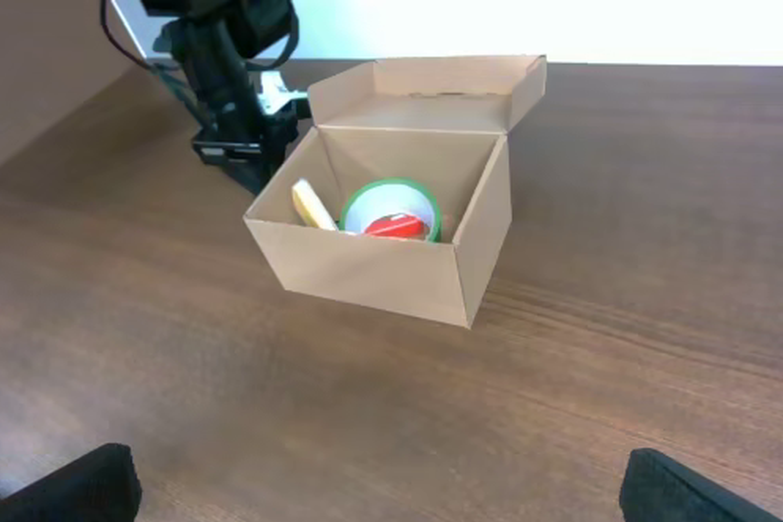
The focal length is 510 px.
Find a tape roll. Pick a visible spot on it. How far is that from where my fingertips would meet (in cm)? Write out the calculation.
Where the fingertips would meet: at (380, 469), depth ~ 9.5 cm
Tape roll: at (394, 196), depth ~ 46.9 cm
Ahead = object depth - fingertip depth = 46.9 - 9.5 = 37.4 cm
Right of the fingertips ~ 1.2 cm
Down from the fingertips ~ -11.3 cm
Distance = sqrt(ahead**2 + right**2 + down**2) = sqrt(37.4**2 + 1.2**2 + (-11.3)**2) = 39.1 cm
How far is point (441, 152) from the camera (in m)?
0.468
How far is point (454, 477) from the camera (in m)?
0.352
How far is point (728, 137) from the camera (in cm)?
50.6
